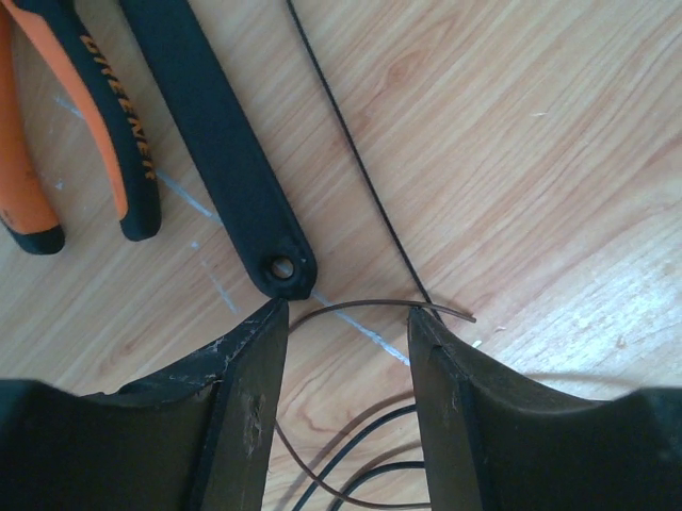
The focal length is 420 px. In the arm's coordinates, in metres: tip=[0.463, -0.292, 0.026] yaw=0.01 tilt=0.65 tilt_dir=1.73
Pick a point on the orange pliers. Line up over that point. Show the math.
Orange pliers: at (50, 21)
Going straight down, the gripper lands at: (347, 306)
Gap right in the picture ≈ -0.084 m
Gap up in the picture ≈ 0.090 m
Picture right, in the arm's axes = (cos(yaw), sin(yaw)) = (cos(0.01), sin(0.01)) = (1.000, 0.010)
Picture up, in the arm's axes = (-sin(yaw), cos(yaw)) = (-0.010, 1.000)
Move = gap right × picture right + gap up × picture up = -0.084 × (1.000, 0.010) + 0.090 × (-0.010, 1.000) = (-0.085, 0.089) m
New position = tip + move = (0.463, -0.292) + (-0.085, 0.089) = (0.378, -0.203) m
Distance to move = √((-0.085)² + 0.089²) = 0.123 m
Already lined up (within 0.02 m)? 0.123 ≥ 0.02, so no
